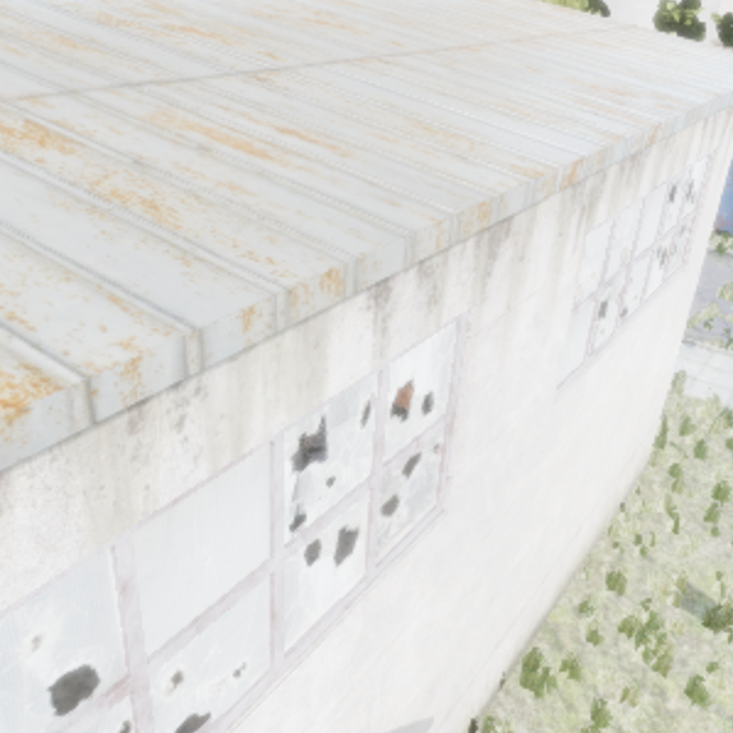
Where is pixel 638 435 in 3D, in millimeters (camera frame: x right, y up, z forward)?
(5082, -1268, 14210)

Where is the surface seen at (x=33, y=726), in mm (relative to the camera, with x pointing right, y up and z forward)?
(-4275, -4673, 10517)

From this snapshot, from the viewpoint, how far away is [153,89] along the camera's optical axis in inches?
222

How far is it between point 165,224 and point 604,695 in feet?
31.3

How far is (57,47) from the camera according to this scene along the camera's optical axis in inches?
244

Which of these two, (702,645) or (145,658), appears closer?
(145,658)

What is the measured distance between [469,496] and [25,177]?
16.1ft

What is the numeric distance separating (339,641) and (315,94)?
14.0ft

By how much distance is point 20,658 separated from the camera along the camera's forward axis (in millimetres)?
11452

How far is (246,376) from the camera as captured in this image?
13.2 ft

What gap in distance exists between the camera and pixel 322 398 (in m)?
4.70

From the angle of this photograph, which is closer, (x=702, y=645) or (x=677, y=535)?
(x=702, y=645)

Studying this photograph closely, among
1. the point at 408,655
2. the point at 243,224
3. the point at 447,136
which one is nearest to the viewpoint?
the point at 243,224

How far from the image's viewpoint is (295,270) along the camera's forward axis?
3.56 metres

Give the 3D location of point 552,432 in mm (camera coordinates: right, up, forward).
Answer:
(2253, -788, 9224)

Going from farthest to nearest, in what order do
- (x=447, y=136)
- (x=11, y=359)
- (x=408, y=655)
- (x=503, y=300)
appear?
1. (x=408, y=655)
2. (x=503, y=300)
3. (x=447, y=136)
4. (x=11, y=359)

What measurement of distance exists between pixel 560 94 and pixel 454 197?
12.3ft

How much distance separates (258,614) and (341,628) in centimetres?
438

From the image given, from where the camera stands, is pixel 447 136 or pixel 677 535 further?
pixel 677 535

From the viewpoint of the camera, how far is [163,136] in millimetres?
4841

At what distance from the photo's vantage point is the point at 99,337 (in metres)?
2.89

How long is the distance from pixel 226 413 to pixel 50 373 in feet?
4.59

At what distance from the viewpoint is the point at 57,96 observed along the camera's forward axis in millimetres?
5176
